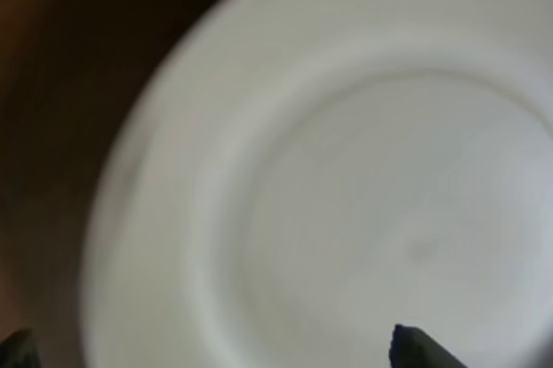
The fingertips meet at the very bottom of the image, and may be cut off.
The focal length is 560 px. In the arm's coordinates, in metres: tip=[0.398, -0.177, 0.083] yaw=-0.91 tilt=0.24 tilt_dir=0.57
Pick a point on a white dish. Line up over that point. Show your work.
White dish: at (406, 113)
Going straight down, the gripper lands at: (199, 211)
Error right in the image ≈ 0.064 m
Error up in the image ≈ 0.032 m
Image right, in the arm's axes = (cos(yaw), sin(yaw)) = (cos(-0.91), sin(-0.91)) = (0.614, -0.790)
Image up, in the arm's axes = (-sin(yaw), cos(yaw)) = (0.790, 0.614)
Move = error right · image right + error up · image up = 0.064 · (0.614, -0.790) + 0.032 · (0.790, 0.614) = (0.065, -0.031) m
New position = tip + move = (0.398, -0.177) + (0.065, -0.031) = (0.463, -0.208) m
Distance to move = √(0.065² + (-0.031)²) = 0.072 m
Lined up before moving (within 0.02 m)? 0.072 ≥ 0.02, so no
